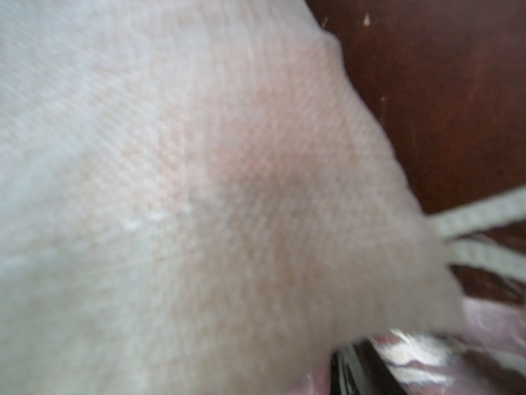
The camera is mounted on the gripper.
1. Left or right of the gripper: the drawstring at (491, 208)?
Right.
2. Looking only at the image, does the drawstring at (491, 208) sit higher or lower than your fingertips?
Higher.
